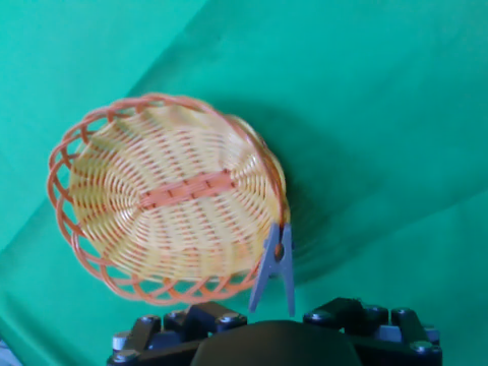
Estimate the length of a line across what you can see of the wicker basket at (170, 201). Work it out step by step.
True size: about 15.1 cm
Edge pixels: (153, 95), (183, 302)
Apparent size = sqrt((183 - 153)^2 + (302 - 95)^2) = 209 px
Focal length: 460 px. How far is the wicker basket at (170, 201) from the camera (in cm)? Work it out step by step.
Depth = focal length * true size / apparent size = 460 * 15.1 / 209 = 33.2 cm
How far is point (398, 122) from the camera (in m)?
0.26
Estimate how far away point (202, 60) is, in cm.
30.9
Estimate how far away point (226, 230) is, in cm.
33.4
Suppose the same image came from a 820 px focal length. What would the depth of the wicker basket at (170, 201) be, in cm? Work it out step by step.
Depth = focal length * true size / apparent size = 820 * 15.1 / 209 = 59.2 cm
